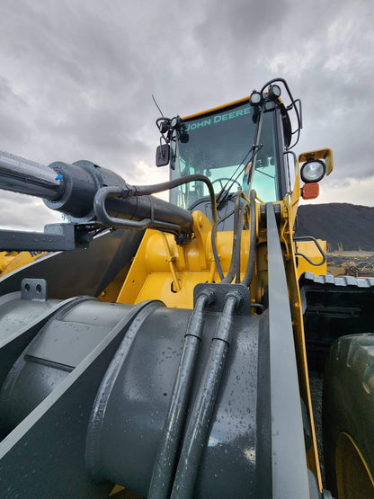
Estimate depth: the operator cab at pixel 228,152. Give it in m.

3.481 metres.

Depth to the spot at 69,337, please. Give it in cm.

142.8 centimetres.

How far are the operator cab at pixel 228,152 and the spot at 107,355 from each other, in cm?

282.1 centimetres.

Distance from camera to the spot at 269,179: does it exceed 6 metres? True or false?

False.

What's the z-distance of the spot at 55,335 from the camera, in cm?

144.7 centimetres.

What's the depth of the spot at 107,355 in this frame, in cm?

128.2 centimetres.

